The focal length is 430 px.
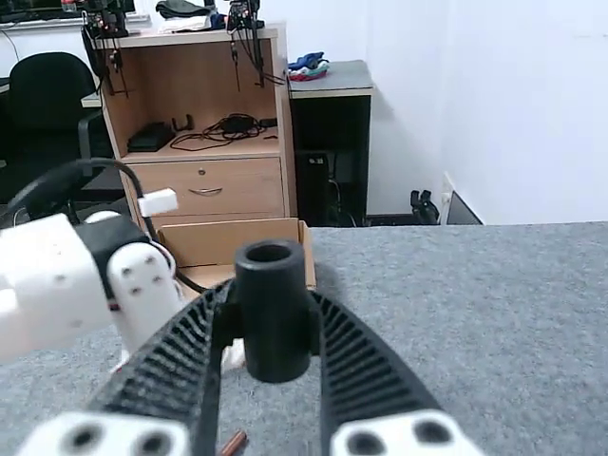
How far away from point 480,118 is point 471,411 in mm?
1027

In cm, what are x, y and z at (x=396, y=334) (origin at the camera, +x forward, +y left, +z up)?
(44.7, -10.2, -11.6)

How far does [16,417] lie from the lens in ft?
1.341

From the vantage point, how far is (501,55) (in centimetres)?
107.7

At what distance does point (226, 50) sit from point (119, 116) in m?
0.375

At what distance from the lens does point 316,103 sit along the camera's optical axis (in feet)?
4.921

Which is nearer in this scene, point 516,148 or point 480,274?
point 480,274

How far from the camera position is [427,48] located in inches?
56.94

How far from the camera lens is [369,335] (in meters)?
0.103

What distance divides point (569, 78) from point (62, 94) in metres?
1.486

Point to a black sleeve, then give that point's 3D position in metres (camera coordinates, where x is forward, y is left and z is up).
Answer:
[270, 308], at (0.116, 0.007, -0.023)

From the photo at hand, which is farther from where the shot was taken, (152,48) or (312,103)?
(312,103)

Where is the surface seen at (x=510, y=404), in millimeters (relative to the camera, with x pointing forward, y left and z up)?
(364, -179, -153)

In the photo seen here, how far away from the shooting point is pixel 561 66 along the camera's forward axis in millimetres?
834

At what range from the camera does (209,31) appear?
117.5cm

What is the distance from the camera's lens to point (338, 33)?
1.541m

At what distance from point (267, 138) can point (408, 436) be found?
1.260 meters

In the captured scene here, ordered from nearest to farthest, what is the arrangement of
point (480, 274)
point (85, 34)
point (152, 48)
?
point (480, 274), point (85, 34), point (152, 48)
